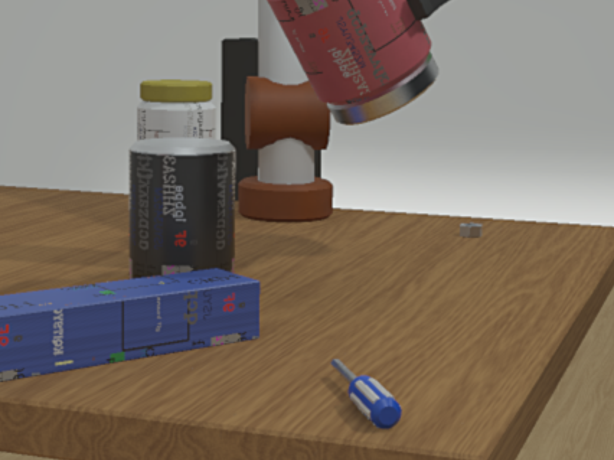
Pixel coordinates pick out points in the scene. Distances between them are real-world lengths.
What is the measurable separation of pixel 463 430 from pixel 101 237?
0.591 m

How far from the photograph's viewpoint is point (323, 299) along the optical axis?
957 mm

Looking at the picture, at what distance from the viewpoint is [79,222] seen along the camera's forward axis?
4.156 feet

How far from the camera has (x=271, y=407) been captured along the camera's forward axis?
0.701 m

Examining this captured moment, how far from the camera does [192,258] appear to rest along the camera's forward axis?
91.6 centimetres

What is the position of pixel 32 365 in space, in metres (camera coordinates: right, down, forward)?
(-0.152, 0.075, 0.748)

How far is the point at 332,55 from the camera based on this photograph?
2.673 ft

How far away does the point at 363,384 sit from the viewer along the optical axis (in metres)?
0.689

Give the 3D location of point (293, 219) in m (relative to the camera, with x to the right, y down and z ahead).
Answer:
(-0.013, -0.010, 1.283)

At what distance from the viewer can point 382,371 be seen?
0.773m

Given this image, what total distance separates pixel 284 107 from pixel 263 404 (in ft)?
1.991

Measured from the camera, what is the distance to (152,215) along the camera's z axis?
914 millimetres

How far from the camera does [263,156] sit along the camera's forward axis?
130.4 centimetres

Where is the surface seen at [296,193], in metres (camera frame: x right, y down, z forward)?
(-0.010, -0.034, 1.279)
